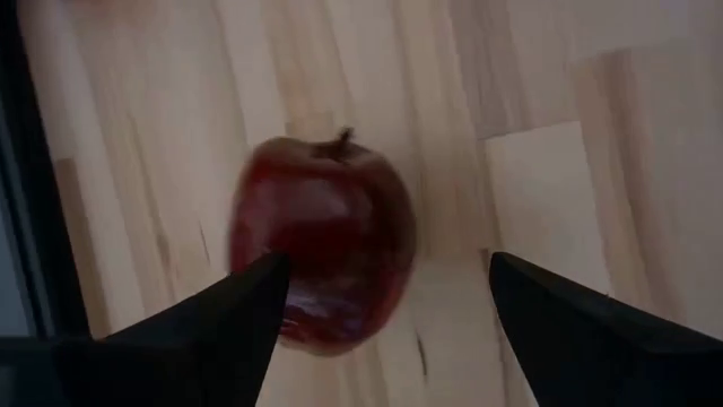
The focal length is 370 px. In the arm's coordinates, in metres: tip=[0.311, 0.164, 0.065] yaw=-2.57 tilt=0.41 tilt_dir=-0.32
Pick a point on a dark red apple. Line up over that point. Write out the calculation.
Dark red apple: at (322, 207)
Going straight down, the gripper lands at: (409, 258)
Error right in the image ≈ -0.024 m
Error up in the image ≈ 0.019 m
Image right, in the arm's axes = (cos(yaw), sin(yaw)) = (cos(-2.57), sin(-2.57)) = (-0.841, -0.541)
Image up, in the arm's axes = (-sin(yaw), cos(yaw)) = (0.541, -0.841)
Move = error right × image right + error up × image up = -0.024 × (-0.841, -0.541) + 0.019 × (0.541, -0.841) = (0.030, -0.003) m
New position = tip + move = (0.311, 0.164) + (0.030, -0.003) = (0.341, 0.161) m
Distance to move = √(0.030² + (-0.003)²) = 0.030 m
Already lined up (within 0.02 m)? 0.030 ≥ 0.02, so no
